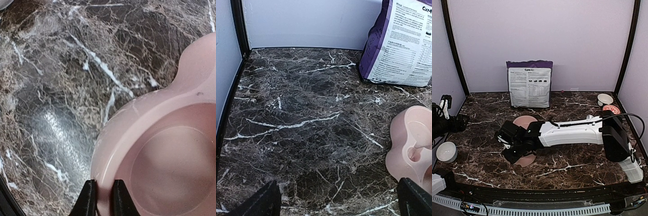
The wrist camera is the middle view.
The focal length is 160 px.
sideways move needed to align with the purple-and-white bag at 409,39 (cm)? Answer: 17.9 cm right.
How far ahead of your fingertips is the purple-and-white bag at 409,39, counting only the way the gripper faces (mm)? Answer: Roughly 321 mm.
